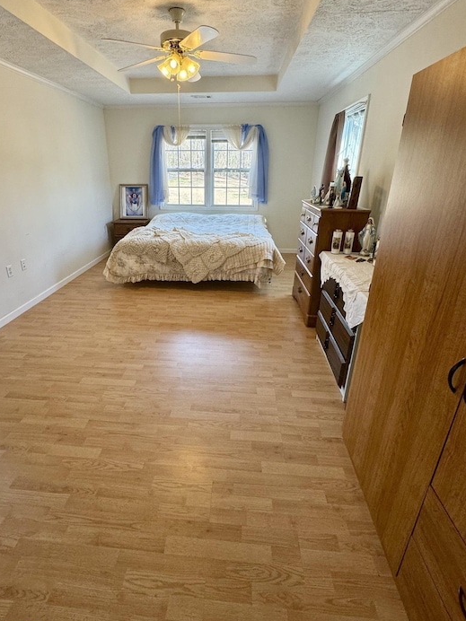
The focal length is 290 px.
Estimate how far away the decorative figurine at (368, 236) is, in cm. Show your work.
Endpoints: (369, 217), (369, 256)
Physical size ≈ 31.8 cm
Apparent size = 256 - 217 = 39 px
Depth = focal length × physical size / apparent size = 290 × 31.8 / 39 = 236.5 cm
